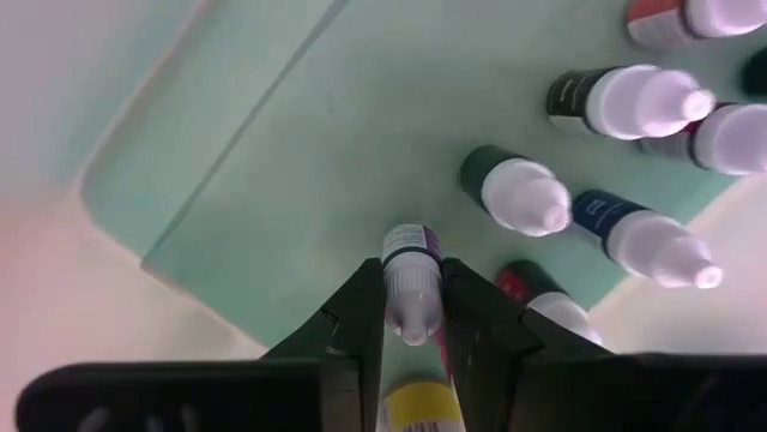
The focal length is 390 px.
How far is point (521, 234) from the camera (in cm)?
13.7
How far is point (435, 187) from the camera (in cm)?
13.2
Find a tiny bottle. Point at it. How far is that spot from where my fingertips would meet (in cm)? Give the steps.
Where the fingertips would meet: at (418, 280), depth ≈ 10.9 cm
Tiny bottle: at (632, 102), depth ≈ 8.7 cm
Ahead = object depth - fingertip depth = 8.7 - 10.9 = -2.2 cm
Right of the fingertips ≈ 4.6 cm
Down from the fingertips ≈ -4.4 cm
Total distance = √(ahead² + right² + down²) = √((-2.2)² + 4.6² + (-4.4)²) = 6.7 cm
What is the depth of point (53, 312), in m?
0.14
